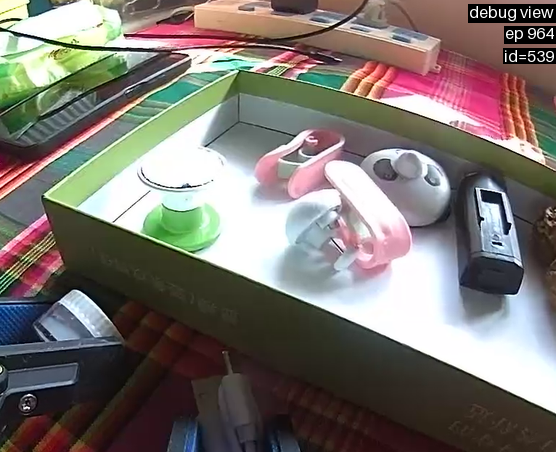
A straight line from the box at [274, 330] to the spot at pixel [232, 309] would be 1.4 cm long.
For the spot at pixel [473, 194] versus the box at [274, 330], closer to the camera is the box at [274, 330].
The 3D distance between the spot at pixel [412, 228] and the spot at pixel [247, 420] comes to 12.4 cm.
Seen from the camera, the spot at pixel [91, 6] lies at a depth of 34.3 cm.
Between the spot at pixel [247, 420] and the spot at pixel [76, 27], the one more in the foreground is the spot at pixel [247, 420].
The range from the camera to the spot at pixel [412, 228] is 19.9 cm.
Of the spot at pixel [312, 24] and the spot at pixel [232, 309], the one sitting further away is the spot at pixel [312, 24].
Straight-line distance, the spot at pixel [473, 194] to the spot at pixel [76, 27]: 32.4 cm.
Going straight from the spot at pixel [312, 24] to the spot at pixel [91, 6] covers 20.4 cm.
